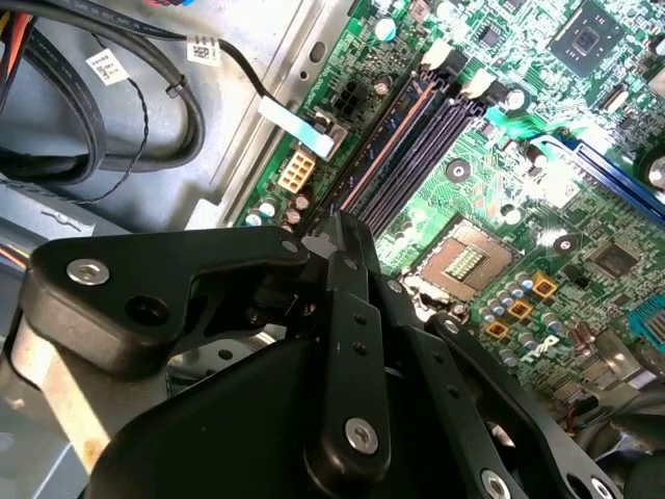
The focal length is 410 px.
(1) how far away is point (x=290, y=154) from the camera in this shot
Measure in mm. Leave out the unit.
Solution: 196
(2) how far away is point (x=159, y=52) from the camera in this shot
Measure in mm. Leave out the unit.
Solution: 176
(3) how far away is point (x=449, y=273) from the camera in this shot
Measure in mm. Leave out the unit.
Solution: 228
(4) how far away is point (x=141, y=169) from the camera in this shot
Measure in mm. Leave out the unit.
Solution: 209
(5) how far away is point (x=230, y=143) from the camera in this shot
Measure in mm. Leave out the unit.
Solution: 211
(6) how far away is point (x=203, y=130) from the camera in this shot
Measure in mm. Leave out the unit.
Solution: 201
